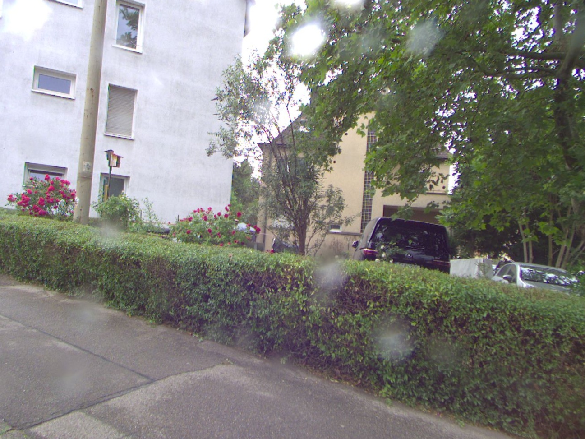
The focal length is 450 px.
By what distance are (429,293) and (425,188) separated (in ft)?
13.5

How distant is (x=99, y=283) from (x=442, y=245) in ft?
22.2

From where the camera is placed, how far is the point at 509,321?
3.49 metres

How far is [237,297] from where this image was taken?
5.13 metres

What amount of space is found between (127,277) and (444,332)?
389cm

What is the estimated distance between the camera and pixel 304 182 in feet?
23.0

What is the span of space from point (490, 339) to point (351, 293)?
1.18m

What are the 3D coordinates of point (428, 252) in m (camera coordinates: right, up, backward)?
(2.77, -0.67, -9.52)

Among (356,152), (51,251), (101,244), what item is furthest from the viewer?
(356,152)

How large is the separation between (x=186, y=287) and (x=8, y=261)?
4.64 metres

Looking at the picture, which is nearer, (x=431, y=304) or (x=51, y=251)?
(x=431, y=304)

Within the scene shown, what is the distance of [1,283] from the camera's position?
23.1ft

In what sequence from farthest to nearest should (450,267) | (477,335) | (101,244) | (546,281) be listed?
(546,281) > (450,267) > (101,244) > (477,335)

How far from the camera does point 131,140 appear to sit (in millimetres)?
13796

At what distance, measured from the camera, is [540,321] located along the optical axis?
3.53m

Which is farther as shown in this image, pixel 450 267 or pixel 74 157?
pixel 74 157

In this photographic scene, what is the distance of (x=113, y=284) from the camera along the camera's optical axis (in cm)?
594

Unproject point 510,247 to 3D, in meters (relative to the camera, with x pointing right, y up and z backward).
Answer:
(11.10, -1.39, -24.18)

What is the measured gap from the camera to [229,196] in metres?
15.4

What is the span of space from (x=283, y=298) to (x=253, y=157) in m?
3.43

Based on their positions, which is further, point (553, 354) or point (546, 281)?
point (546, 281)

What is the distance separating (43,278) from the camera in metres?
7.07

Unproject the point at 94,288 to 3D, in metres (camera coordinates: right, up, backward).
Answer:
(-2.96, -0.99, -6.38)
